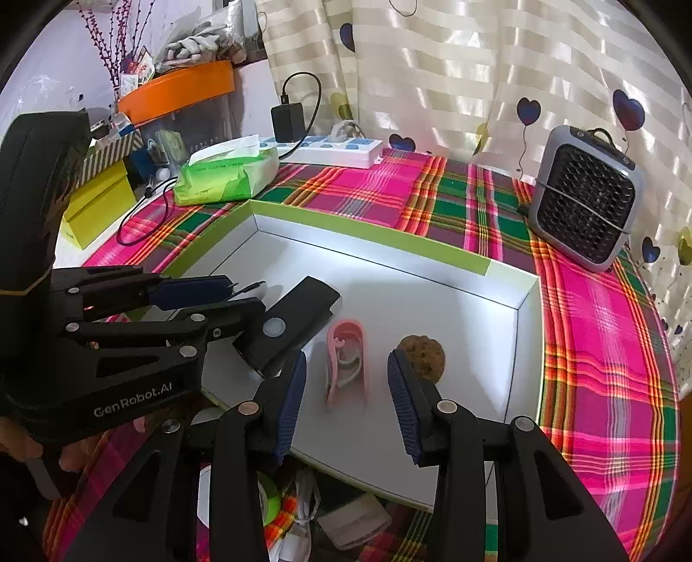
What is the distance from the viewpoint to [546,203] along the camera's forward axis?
20.0 centimetres

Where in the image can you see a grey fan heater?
[586,212]

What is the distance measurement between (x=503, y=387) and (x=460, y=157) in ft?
1.25

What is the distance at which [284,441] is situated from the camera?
0.236 feet

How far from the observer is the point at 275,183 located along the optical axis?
326 mm

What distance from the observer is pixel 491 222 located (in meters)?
0.25

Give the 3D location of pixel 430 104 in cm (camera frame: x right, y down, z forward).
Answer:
(13.2, -28.4, 32.1)

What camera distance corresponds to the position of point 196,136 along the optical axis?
412 mm

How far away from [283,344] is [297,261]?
0.09m

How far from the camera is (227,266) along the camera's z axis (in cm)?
21.1

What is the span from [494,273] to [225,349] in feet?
0.60

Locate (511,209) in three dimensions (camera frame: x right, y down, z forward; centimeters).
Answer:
(20.7, -10.0, 27.3)

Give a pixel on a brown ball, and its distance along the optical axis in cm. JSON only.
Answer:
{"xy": [426, 350], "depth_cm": 13.0}

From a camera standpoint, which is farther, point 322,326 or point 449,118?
point 449,118

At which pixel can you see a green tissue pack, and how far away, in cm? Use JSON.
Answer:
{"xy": [225, 175], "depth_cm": 28.7}

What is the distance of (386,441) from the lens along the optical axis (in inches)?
4.64

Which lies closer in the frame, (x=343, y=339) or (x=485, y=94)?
(x=343, y=339)

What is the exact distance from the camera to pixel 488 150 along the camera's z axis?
0.34 meters

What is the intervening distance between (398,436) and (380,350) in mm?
53

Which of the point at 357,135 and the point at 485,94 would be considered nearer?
the point at 485,94
